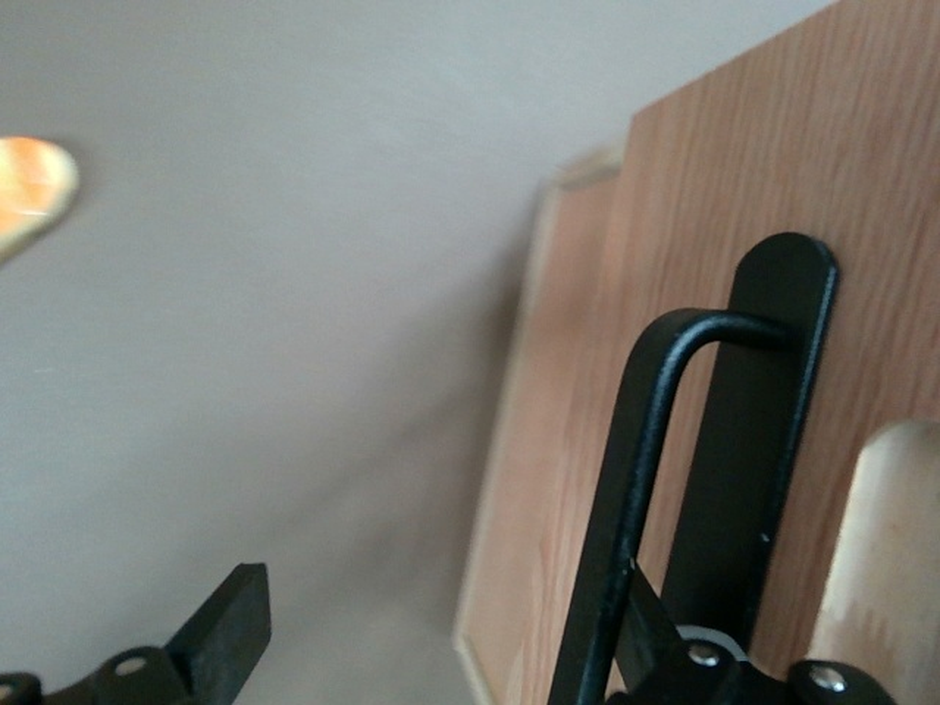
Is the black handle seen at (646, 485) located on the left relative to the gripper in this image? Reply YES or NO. NO
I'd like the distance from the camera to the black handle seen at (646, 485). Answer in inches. 4.9 inches
